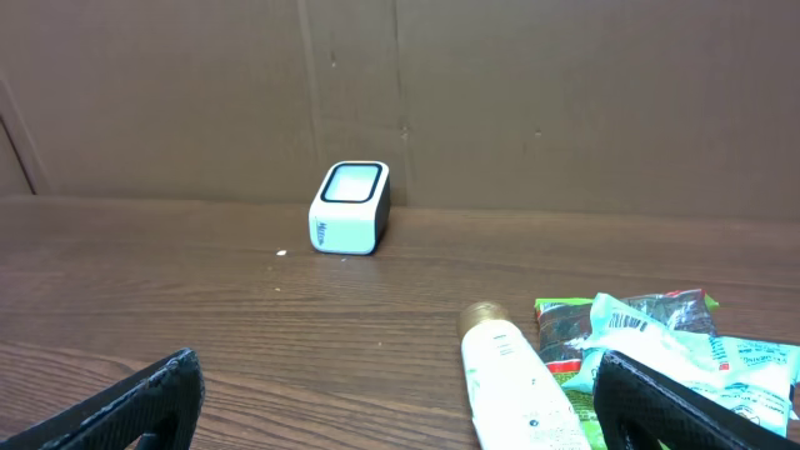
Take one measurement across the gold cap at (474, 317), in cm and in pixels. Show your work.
Actual size ≈ 4.2 cm
Opposite edges: (456, 326), (502, 306)
Size in pixels = sqrt((502 - 456)^2 + (326 - 306)^2) = 50 px
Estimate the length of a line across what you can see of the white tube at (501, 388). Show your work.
Actual size ≈ 5.8 cm
Opposite edges: (470, 401), (547, 370)
Size in pixels = sqrt((547 - 470)^2 + (401 - 370)^2) = 83 px
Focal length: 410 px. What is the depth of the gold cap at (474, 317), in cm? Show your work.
Distance = focal length * actual size / size in pixels = 410 * 4.2 / 50 = 34.4 cm
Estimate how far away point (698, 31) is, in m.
0.47
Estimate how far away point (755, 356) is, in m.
0.23
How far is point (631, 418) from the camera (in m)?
0.08
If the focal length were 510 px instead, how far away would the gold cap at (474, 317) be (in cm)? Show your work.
Distance = focal length * actual size / size in pixels = 510 * 4.2 / 50 = 42.8 cm
